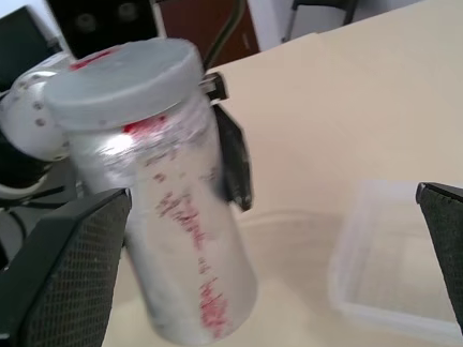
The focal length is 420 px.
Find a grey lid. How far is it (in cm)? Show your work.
Pixel: (127, 87)
Endpoints: (53, 114), (198, 56)
Size in pixels = √((198 - 53)² + (114 - 56)²) = 156 px
True size ≈ 4.9 cm
Distance = focal length · true size / size in pixels = 420 · 4.9 / 156 = 13.2 cm
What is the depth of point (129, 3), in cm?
17.9
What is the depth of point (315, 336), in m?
0.278
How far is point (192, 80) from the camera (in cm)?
13.6
